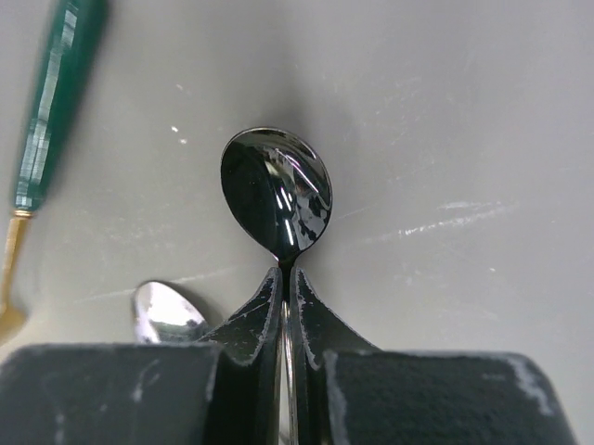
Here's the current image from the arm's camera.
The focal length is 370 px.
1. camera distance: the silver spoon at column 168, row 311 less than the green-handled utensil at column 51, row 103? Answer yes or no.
no
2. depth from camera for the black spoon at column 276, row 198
about 12.3 cm
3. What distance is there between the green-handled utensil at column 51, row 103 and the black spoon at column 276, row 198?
about 8.3 cm
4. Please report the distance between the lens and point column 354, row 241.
about 14.6 cm
